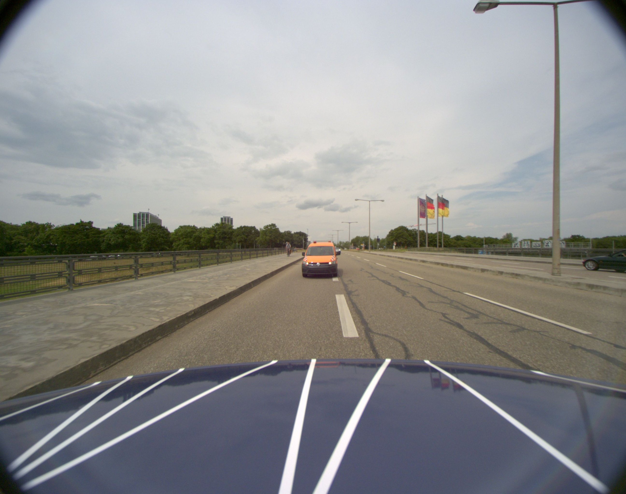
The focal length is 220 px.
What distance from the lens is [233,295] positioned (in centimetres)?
687

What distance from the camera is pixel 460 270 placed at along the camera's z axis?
12592 mm

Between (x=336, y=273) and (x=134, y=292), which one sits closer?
(x=134, y=292)

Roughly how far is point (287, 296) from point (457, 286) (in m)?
6.67

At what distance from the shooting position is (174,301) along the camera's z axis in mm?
6058

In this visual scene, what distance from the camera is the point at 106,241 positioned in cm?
7957

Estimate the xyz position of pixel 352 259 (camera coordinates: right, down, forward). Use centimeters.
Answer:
(454, 121, 2575)

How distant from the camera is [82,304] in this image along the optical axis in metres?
5.58

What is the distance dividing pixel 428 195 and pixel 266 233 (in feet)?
190

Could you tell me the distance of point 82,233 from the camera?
77.3 meters

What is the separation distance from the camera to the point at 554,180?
314 inches

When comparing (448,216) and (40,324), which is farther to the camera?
(448,216)

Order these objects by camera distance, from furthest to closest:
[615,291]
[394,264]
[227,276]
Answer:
1. [394,264]
2. [227,276]
3. [615,291]

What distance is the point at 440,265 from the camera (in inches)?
583

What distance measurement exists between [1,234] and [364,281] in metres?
118

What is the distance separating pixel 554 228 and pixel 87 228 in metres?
115

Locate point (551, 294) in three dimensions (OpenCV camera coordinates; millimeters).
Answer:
(7319, 1405, 6798)

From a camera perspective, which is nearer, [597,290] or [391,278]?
[597,290]

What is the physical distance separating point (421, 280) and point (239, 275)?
887 centimetres

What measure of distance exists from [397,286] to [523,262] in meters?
22.1

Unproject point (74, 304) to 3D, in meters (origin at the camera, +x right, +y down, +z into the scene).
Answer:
(-6.08, 1.40, 5.56)

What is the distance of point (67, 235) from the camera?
2961 inches

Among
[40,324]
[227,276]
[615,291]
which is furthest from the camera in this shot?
[227,276]
